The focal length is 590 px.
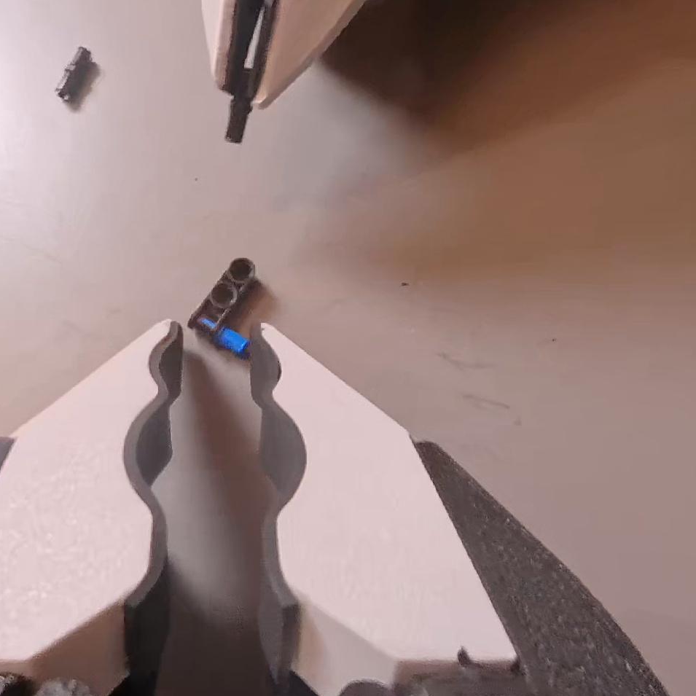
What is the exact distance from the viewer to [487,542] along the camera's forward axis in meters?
0.083

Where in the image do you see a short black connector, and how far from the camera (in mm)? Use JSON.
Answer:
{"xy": [227, 299], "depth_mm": 155}

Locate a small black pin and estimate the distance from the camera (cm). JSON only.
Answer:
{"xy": [235, 127], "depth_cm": 14.0}

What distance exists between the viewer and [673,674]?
0.149 m

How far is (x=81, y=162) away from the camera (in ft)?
0.531

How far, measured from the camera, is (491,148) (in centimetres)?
18.1

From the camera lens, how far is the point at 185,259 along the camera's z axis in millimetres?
158

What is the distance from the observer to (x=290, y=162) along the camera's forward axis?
0.172 meters
